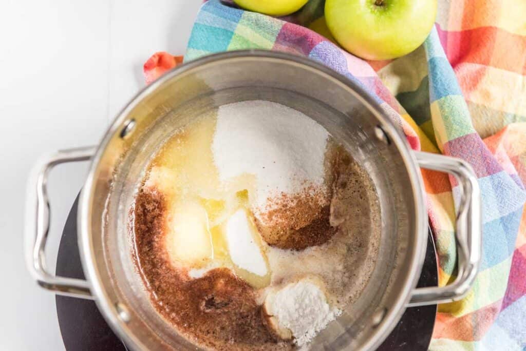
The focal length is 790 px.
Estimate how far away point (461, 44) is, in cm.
63.4
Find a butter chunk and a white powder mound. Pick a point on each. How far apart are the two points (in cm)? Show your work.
Butter chunk: pixel (189, 235), depth ≈ 59.2 cm
White powder mound: pixel (268, 147), depth ≈ 59.3 cm
Offset across the image ≈ 9.0 cm
Depth offset = 59.3 − 59.2 = 0.1 cm
Distance = √(offset across the image² + depth offset²) = √(9.0² + 0.1²) = 9.0 cm
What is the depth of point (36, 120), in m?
0.624
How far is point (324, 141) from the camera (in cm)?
59.6
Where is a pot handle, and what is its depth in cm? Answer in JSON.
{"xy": [43, 224], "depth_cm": 51.3}
